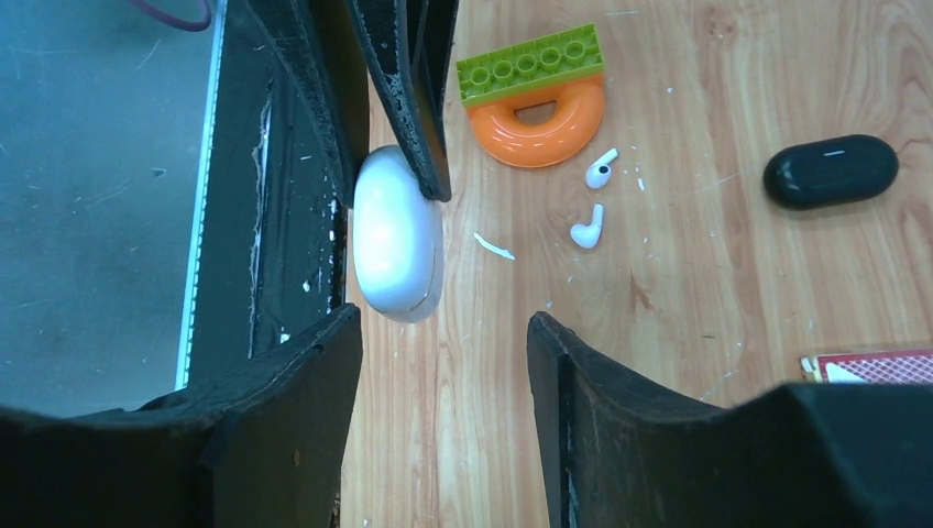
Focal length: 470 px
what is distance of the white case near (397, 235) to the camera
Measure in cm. About 13 cm.
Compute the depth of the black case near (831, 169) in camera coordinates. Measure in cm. About 27 cm.
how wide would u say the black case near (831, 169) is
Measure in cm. About 4 cm.
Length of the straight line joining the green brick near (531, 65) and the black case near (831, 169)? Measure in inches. About 7 in.
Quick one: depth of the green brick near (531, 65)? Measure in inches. About 13 in.
